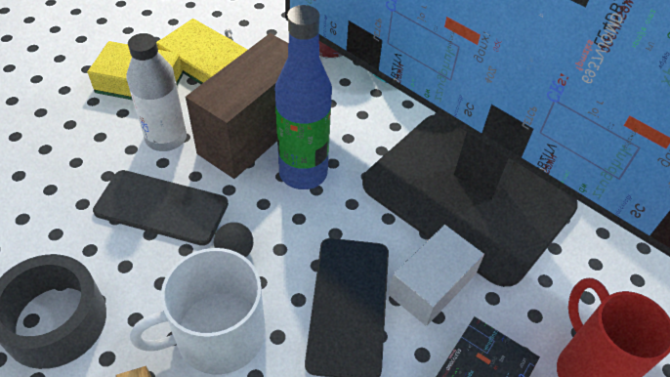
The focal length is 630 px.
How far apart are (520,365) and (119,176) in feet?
1.610

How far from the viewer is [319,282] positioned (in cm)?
67.2

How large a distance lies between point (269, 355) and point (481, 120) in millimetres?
326

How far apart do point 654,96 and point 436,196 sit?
0.284m

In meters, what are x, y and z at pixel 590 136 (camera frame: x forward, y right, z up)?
(0.583, 0.235, 0.048)

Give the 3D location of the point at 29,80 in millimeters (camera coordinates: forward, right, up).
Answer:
(850, -410, 145)

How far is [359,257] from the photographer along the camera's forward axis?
694mm

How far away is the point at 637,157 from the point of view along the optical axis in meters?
0.562

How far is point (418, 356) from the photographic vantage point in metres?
0.636

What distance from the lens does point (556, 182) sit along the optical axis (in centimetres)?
64.7

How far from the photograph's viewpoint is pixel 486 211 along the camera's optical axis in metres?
0.737

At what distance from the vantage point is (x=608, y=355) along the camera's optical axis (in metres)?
0.540

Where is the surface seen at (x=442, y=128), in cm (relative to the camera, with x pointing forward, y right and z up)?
(81.4, 13.9, 7.7)

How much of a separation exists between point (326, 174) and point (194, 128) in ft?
0.542

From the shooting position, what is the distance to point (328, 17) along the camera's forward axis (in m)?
0.736

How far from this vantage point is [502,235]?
0.717 metres
